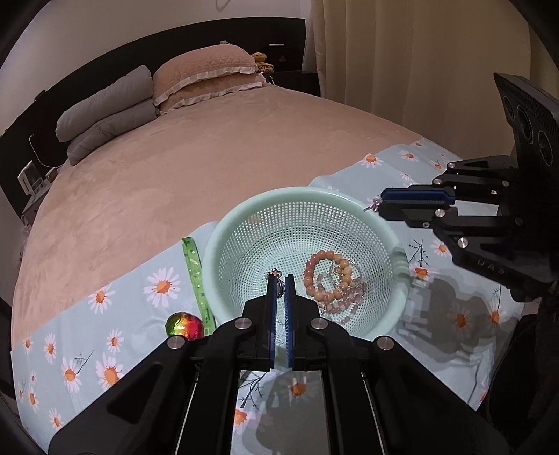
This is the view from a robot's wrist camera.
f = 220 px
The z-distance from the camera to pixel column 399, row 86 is 91.4 cm.
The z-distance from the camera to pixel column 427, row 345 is 18.5 cm.
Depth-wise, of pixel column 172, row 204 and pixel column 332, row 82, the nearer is pixel column 172, row 204.
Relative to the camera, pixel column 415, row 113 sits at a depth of 92.2 cm.
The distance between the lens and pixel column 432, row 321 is 20.4 cm.
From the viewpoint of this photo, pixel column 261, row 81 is 110.2 cm away.
